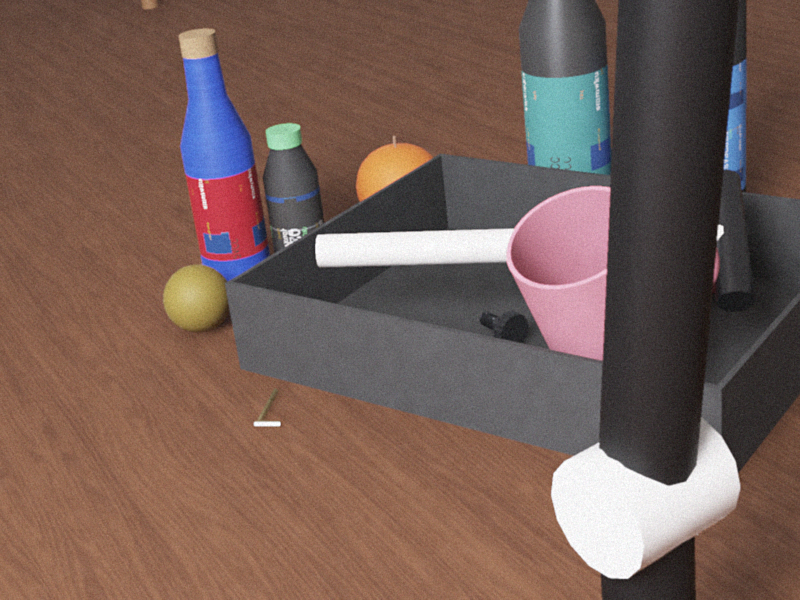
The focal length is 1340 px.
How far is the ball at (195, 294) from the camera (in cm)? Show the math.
True span ≈ 5.4 cm
Edges: (192, 265), (199, 331)
Apparent span = sqrt((199 - 192)^2 + (331 - 265)^2) = 66 px
Depth = focal length * true span / apparent span = 1340 * 5.4 / 66 = 109.6 cm
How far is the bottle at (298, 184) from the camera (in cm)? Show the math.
True span ≈ 4.7 cm
Edges: (265, 190), (318, 182)
Apparent span = sqrt((318 - 265)^2 + (190 - 182)^2) = 54 px
Depth = focal length * true span / apparent span = 1340 * 4.7 / 54 = 116.6 cm
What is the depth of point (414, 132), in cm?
153.9
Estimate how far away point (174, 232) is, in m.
1.34
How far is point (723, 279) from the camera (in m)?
0.95
